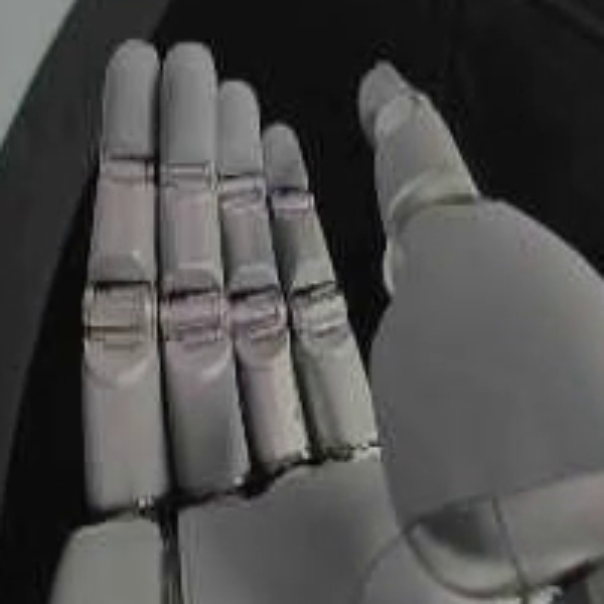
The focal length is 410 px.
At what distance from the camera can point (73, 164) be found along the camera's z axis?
11.76 inches

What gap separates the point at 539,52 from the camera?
0.74 metres

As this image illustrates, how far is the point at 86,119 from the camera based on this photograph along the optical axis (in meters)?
0.29

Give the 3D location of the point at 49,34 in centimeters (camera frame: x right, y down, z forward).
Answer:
(-16.6, -12.4, 21.0)

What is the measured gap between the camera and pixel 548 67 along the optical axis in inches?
28.92

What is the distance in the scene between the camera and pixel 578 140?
0.71 meters

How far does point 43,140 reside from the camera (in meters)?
0.25

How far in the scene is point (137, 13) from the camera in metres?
0.31

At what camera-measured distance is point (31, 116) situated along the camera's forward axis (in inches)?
9.12

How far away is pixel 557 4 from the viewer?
766mm
